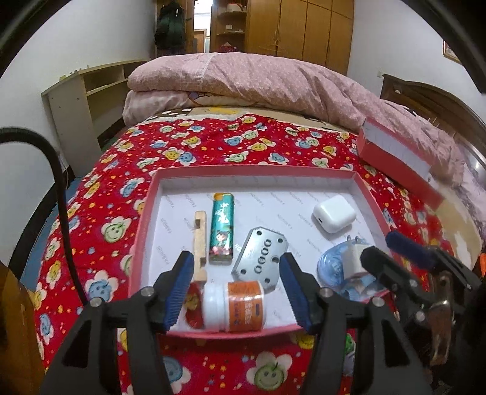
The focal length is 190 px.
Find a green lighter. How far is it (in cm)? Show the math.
Location: (222, 232)
Endpoints: (211, 228), (233, 228)
Size in the image = 233 − 211 = 22 px
True size ≈ 2.3 cm
Depth = focal length × true size / size in the image = 190 × 2.3 / 22 = 19.9 cm
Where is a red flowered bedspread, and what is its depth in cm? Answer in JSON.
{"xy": [100, 188], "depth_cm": 23.1}
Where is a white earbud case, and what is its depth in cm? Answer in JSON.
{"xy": [334, 213], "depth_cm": 19.5}
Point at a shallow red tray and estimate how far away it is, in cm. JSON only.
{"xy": [143, 219], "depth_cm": 16.5}
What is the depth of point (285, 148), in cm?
35.1
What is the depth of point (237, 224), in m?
0.20
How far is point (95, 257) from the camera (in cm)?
15.9
